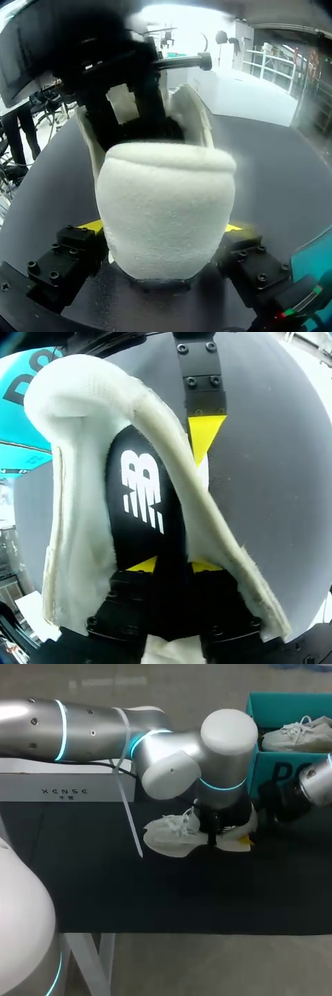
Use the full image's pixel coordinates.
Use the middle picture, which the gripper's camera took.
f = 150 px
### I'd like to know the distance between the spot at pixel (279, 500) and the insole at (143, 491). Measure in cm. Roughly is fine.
12 cm

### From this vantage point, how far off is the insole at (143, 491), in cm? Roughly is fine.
11 cm

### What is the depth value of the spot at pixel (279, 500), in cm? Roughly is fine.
11 cm

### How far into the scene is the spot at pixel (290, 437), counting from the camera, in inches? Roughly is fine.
4 in

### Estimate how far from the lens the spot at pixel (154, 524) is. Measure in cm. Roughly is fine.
11 cm

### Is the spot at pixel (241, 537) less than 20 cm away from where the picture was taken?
yes

